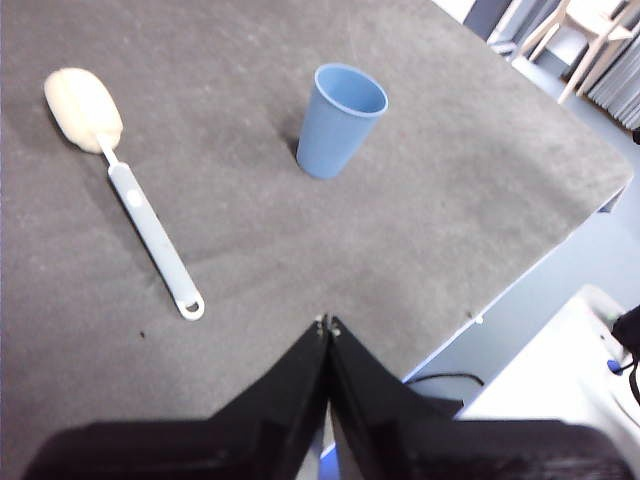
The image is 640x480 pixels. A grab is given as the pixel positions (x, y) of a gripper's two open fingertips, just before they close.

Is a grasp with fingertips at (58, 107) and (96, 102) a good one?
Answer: No

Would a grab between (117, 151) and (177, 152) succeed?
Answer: No

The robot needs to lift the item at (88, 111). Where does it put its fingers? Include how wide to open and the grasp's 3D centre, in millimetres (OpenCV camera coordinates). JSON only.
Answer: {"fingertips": [[77, 161], [140, 158]], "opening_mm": 55, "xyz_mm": [-206, -76, 432]}

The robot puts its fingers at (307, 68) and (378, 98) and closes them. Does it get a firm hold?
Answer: No

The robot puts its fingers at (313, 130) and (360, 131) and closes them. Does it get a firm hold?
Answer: No

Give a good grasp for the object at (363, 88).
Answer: [[305, 90], [380, 125]]

